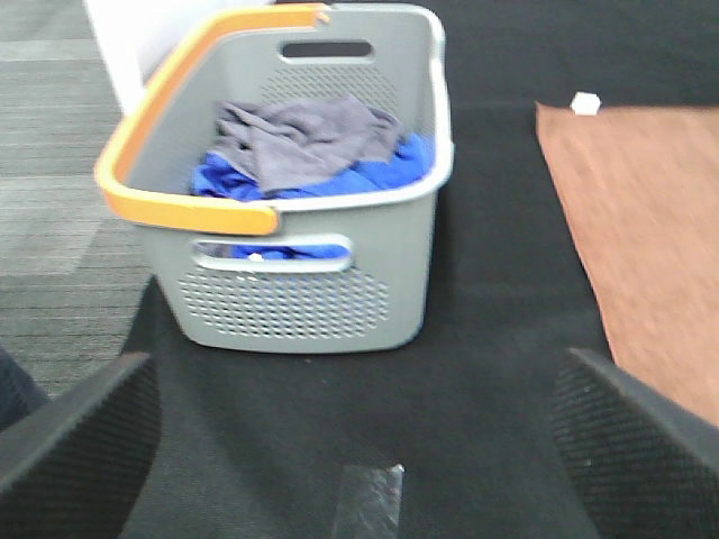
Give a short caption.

A grey plastic basket holds grey and blue cloths on a black surface.

Is the grey cloth at pixel [302, 134] at less than 1 m from the camera?

yes

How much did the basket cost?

Can't tell from the photo

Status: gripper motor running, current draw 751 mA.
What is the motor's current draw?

The gripper motor is drawing 751 mA.

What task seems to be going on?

Handling laundry

